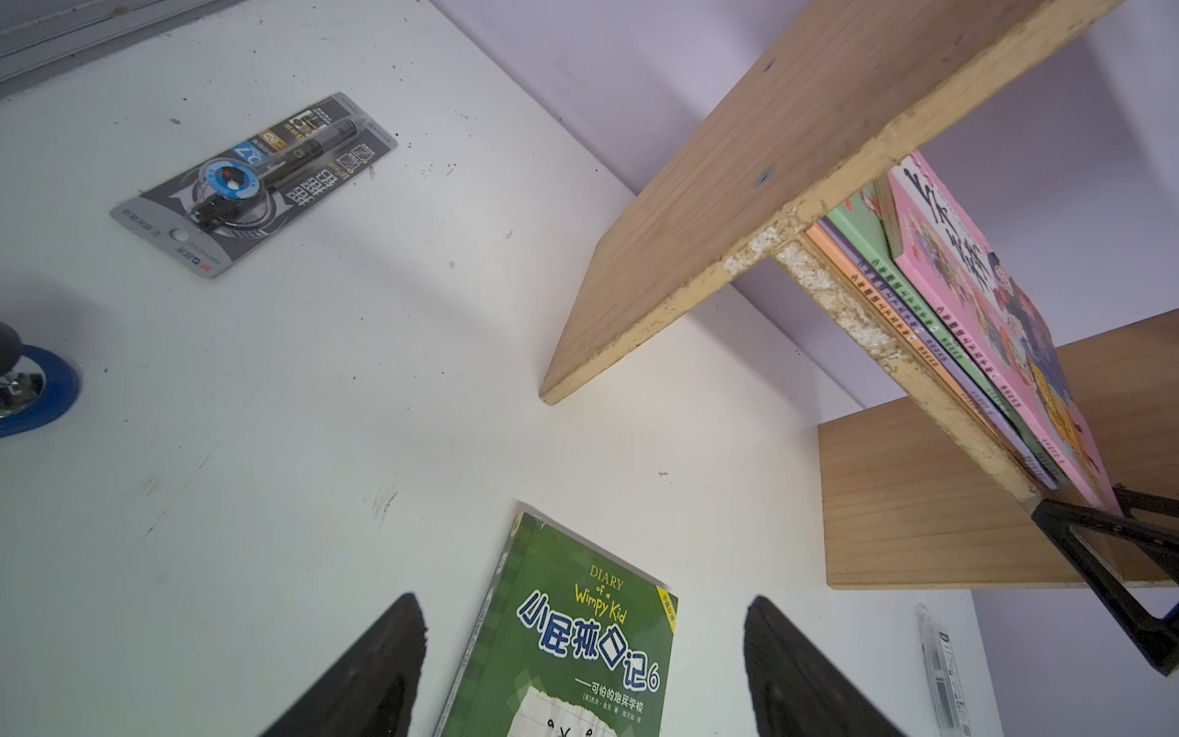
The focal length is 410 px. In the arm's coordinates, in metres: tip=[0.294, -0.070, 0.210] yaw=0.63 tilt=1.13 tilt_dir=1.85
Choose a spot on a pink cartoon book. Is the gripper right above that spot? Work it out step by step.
Pink cartoon book: pixel (943, 254)
Going straight down, the gripper lands at: (381, 632)
Error right in the picture: about 0.180 m
Error up in the picture: about 0.159 m
Picture right, in the arm's axes = (cos(yaw), sin(yaw)) = (cos(0.63), sin(0.63)) = (0.808, 0.589)
Picture up, in the arm's axes = (-sin(yaw), cos(yaw)) = (-0.589, 0.808)
Move = error right * picture right + error up * picture up = 0.180 * (0.808, 0.589) + 0.159 * (-0.589, 0.808) = (0.052, 0.234) m
Target = tip + move = (0.294, -0.070) + (0.052, 0.234) = (0.346, 0.164) m
Distance to move = sqrt(0.052^2 + 0.234^2) = 0.240 m
Lined up (within 0.02 m)? 0.240 >= 0.02, so no
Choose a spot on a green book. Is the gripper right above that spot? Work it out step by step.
Green book: pixel (562, 669)
Going straight down, the gripper lands at: (381, 632)
Error right in the picture: about 0.111 m
Error up in the picture: about -0.018 m
Picture right, in the arm's axes = (cos(yaw), sin(yaw)) = (cos(0.63), sin(0.63)) = (0.808, 0.589)
Picture up, in the arm's axes = (-sin(yaw), cos(yaw)) = (-0.589, 0.808)
Move = error right * picture right + error up * picture up = 0.111 * (0.808, 0.589) + (-0.018) * (-0.589, 0.808) = (0.100, 0.051) m
Target = tip + move = (0.294, -0.070) + (0.100, 0.051) = (0.394, -0.019) m
Distance to move = sqrt(0.100^2 + 0.051^2) = 0.112 m
Lined up (within 0.02 m)? 0.112 >= 0.02, so no
